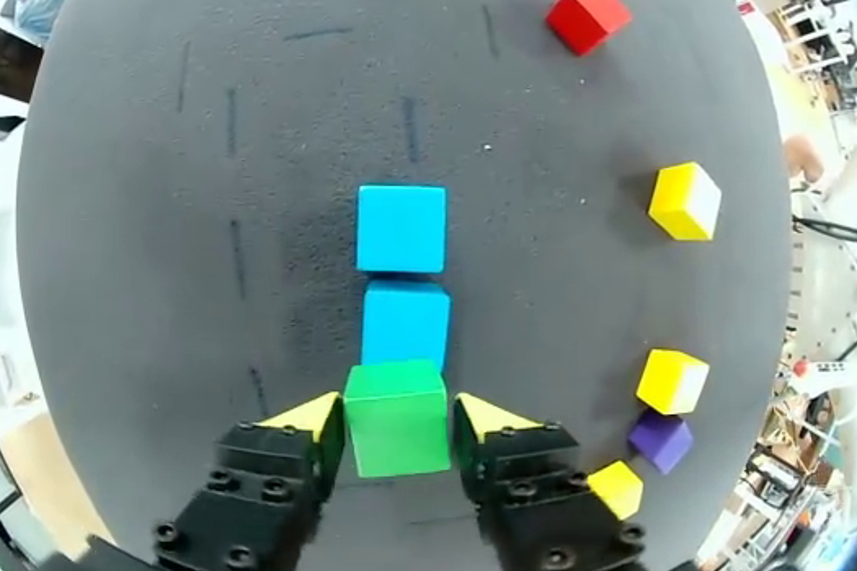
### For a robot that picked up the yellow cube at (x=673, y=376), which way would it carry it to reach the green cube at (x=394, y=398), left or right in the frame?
Left

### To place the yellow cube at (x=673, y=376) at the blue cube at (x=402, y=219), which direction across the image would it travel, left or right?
Left

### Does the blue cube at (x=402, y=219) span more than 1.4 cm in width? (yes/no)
Yes

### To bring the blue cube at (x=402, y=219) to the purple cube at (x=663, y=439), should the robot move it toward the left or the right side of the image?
Right

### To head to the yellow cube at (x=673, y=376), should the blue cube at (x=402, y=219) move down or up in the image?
Down

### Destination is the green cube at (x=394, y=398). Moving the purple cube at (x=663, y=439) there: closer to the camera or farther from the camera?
Closer

